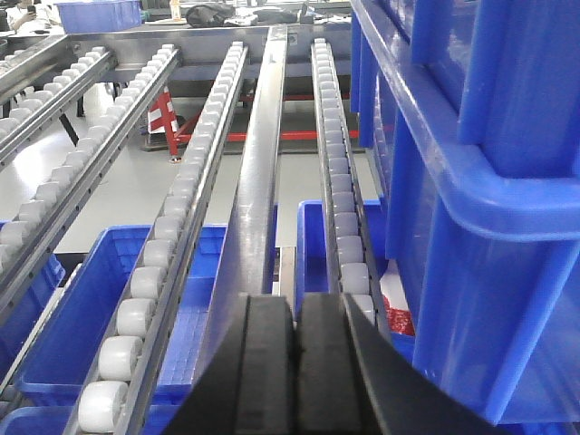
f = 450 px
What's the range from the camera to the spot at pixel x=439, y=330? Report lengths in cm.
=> Looks like 24.3 centimetres.
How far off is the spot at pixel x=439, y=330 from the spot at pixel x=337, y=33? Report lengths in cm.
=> 81.6 centimetres
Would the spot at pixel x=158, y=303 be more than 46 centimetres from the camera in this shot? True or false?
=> false
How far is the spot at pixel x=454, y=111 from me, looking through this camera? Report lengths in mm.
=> 216 millimetres or so.
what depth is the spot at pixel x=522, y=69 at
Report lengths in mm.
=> The spot at pixel x=522, y=69 sits about 164 millimetres away.
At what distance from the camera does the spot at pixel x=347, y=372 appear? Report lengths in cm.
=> Roughly 8.6 centimetres.
